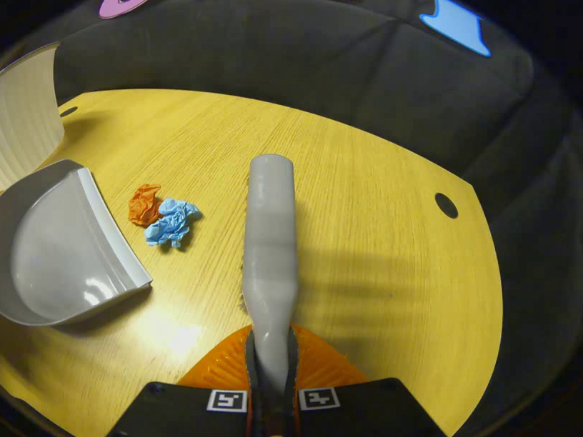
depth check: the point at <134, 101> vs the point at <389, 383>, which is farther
The point at <134, 101> is the more distant one.

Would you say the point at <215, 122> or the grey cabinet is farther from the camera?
The camera can't see the grey cabinet from here.

